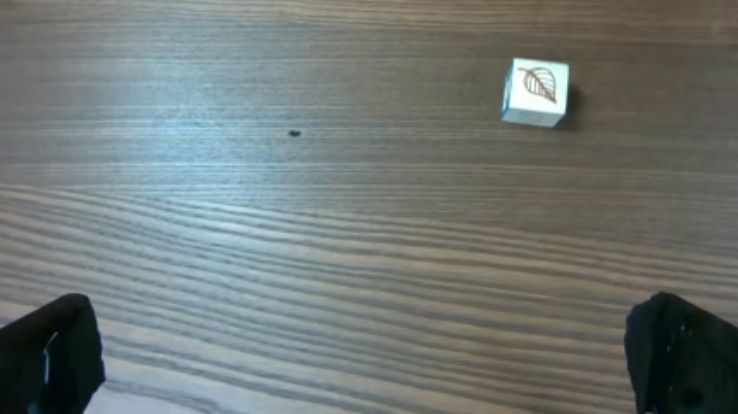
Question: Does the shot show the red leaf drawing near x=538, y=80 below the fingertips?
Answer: No.

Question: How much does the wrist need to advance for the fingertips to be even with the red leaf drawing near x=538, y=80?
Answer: About 21.4 cm along the axis.

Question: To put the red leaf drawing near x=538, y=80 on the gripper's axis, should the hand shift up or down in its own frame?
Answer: Shift down.

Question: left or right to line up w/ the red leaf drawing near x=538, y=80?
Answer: I'd say right.

